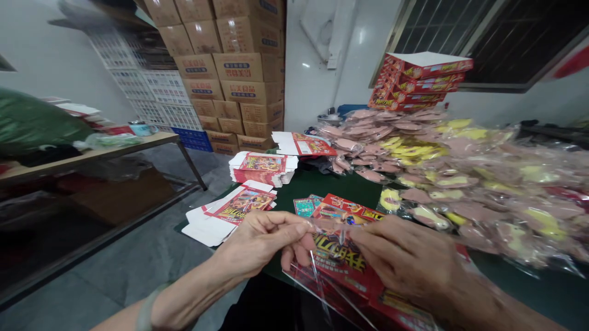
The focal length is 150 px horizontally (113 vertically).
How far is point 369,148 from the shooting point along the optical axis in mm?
678

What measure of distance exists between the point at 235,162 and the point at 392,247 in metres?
0.497

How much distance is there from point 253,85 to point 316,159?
127.1 centimetres

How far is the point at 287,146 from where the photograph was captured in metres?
0.665

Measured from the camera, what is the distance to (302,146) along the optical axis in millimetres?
674

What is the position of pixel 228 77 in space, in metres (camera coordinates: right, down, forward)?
(-0.582, -1.113, 1.378)

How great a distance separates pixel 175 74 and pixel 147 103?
105.3 cm

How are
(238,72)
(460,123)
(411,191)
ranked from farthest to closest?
(238,72) > (460,123) > (411,191)

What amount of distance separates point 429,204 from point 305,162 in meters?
0.465

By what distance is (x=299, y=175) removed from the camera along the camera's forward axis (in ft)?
2.025

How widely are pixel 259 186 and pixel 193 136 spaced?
2.474m

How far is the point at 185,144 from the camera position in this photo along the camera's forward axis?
269.2 cm

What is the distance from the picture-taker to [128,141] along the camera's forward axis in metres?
0.811

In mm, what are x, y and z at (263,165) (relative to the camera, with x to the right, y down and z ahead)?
(-93, -4, 502)

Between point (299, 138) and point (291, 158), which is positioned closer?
point (291, 158)

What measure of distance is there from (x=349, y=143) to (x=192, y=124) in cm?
235.1

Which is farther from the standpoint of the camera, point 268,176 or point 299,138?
point 299,138

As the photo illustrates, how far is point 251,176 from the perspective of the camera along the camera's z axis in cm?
51.8

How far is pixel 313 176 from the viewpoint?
619mm

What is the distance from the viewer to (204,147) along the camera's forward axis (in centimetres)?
244.2

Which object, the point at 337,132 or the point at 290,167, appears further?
the point at 337,132

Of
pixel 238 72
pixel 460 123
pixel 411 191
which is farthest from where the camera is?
pixel 238 72

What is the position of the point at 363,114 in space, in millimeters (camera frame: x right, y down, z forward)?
(335, -316, 667)
